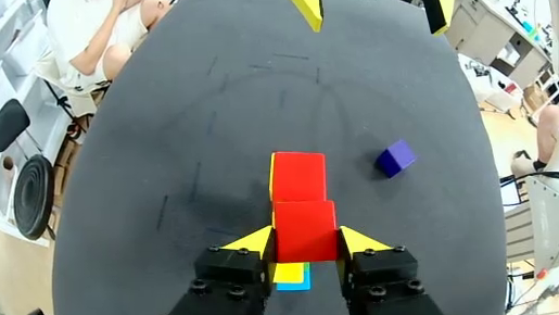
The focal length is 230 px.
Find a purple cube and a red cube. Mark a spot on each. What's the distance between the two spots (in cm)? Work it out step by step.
Purple cube: pixel (397, 156), depth ≈ 25.1 cm
Red cube: pixel (306, 224), depth ≈ 10.5 cm
Offset in the image plane ≈ 10.9 cm
Depth offset = 25.1 - 10.5 = 14.6 cm
Straight-line distance = √(offset in the image plane² + depth offset²) = √(10.9² + 14.6²) = 18.2 cm
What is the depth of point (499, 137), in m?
1.459
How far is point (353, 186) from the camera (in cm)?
26.0
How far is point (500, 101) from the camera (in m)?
1.535
